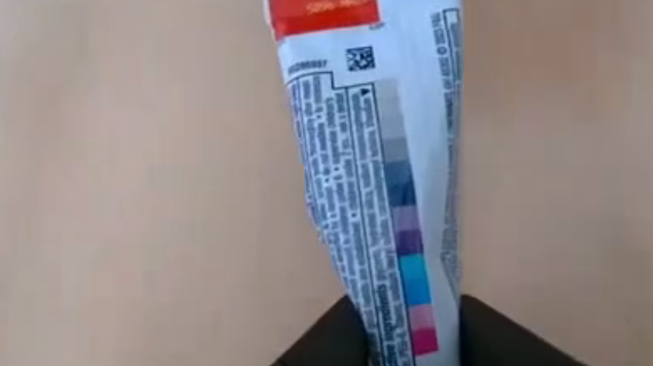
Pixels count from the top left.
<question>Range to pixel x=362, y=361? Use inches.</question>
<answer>about 3.2 in</answer>
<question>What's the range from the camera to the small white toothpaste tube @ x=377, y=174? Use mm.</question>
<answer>about 87 mm</answer>
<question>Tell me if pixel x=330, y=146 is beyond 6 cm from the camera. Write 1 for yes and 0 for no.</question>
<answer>1</answer>
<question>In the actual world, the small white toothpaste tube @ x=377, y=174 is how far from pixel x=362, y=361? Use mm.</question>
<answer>about 30 mm</answer>
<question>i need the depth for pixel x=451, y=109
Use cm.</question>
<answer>about 8.7 cm</answer>
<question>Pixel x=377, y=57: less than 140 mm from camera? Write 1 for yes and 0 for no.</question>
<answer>1</answer>
